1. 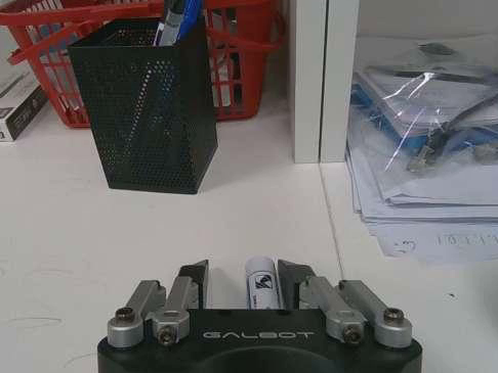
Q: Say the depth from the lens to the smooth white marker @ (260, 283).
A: 20.6 centimeters.
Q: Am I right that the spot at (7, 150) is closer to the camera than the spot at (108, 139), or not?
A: No.
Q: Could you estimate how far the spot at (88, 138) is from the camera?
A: 37.7 centimeters.
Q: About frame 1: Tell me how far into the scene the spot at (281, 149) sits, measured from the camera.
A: 33.9 centimeters.
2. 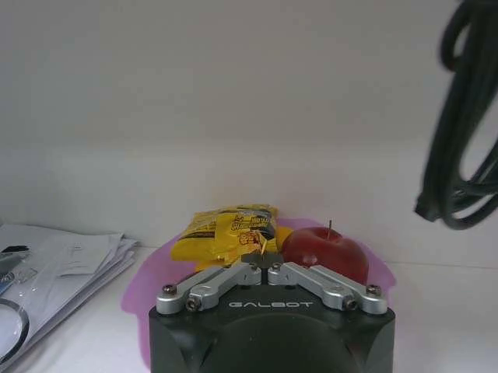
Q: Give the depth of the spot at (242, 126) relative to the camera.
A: 35.9 centimeters.
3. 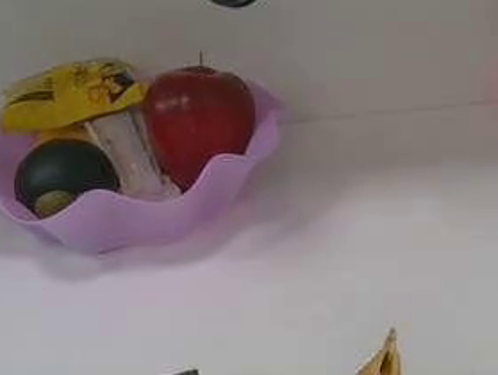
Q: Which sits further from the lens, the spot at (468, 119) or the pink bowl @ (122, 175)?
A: The spot at (468, 119).
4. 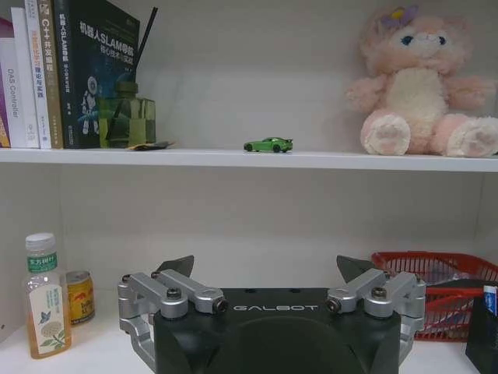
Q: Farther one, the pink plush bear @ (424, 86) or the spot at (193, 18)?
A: The spot at (193, 18).
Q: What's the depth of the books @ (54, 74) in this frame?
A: 47.6 centimeters.
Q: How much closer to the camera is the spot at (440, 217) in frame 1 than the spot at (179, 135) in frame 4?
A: 42.3 centimeters.
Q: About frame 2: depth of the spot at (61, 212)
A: 46.3 centimeters.
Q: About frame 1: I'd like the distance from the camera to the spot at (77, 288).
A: 22.8 centimeters.
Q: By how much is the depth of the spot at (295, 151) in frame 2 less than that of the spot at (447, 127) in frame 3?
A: 19.6 centimeters.
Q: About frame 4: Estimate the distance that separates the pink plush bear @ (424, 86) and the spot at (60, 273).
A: 70.8 centimeters.
